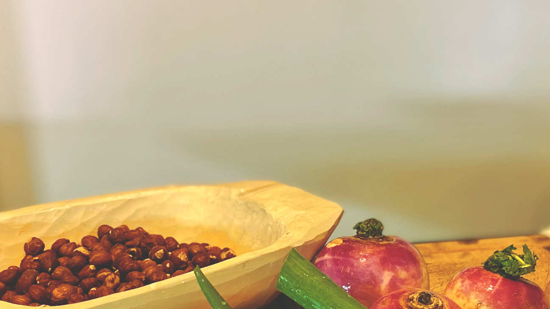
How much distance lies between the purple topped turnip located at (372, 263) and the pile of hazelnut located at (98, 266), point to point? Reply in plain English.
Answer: Straight-line distance, the purple topped turnip located at (372, 263) to the pile of hazelnut located at (98, 266): 0.173 metres.
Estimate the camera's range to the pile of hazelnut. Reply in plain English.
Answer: The pile of hazelnut is at a depth of 0.607 metres.
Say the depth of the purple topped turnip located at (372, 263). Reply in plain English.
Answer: The purple topped turnip located at (372, 263) sits 0.608 metres from the camera.
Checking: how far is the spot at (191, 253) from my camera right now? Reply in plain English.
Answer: Along the camera's viewing axis, the spot at (191, 253) is 0.625 metres out.
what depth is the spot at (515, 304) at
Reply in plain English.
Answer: The spot at (515, 304) appears at a camera distance of 0.579 metres.
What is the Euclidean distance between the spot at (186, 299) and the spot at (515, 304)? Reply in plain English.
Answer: The Euclidean distance from the spot at (186, 299) to the spot at (515, 304) measures 0.197 metres.
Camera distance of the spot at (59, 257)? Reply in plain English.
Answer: The spot at (59, 257) is at a depth of 0.608 metres.
